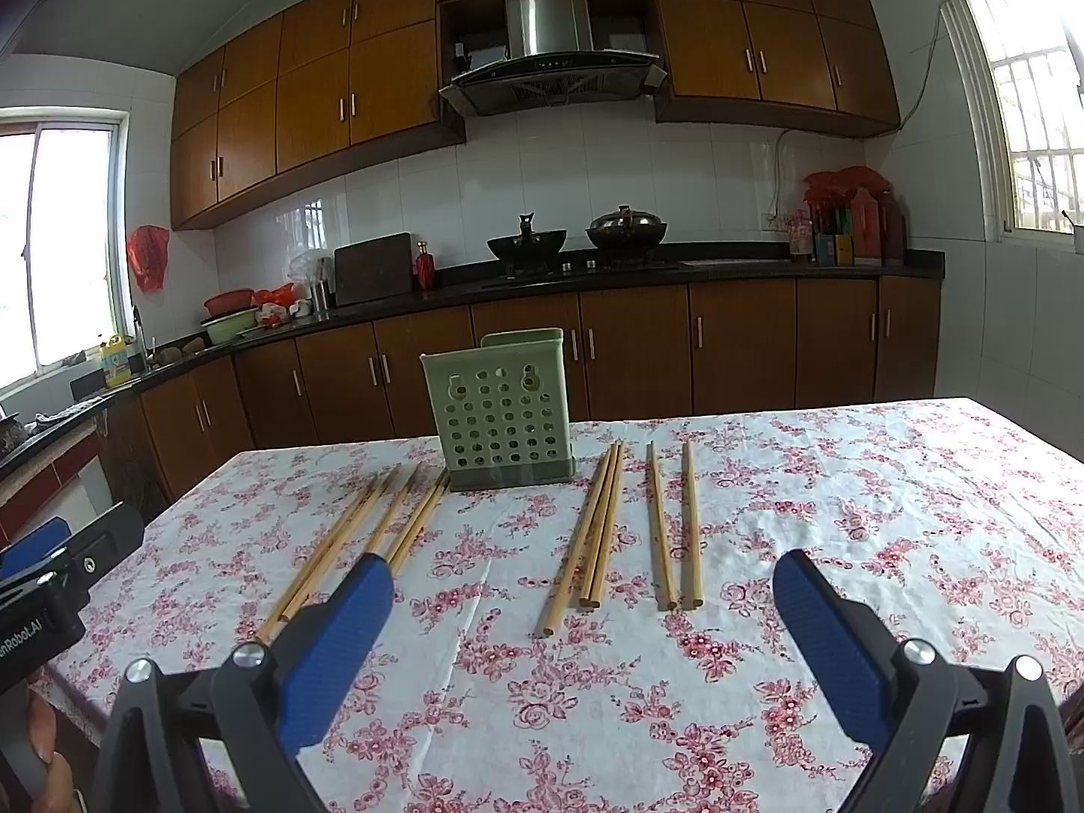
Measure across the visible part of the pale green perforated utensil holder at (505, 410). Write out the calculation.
True size: about 12.8 cm
Edge pixels: (434, 418), (567, 404)
Size in pixels = sqrt((567 - 434)^2 + (418 - 404)^2) = 134 px
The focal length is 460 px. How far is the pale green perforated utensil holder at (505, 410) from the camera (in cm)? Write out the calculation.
Depth = focal length * true size / size in pixels = 460 * 12.8 / 134 = 43.9 cm
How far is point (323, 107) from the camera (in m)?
1.357
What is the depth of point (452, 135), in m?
1.641
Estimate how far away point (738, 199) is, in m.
1.878
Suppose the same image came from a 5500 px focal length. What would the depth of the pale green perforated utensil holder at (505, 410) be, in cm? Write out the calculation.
Depth = focal length * true size / size in pixels = 5500 * 12.8 / 134 = 525.4 cm
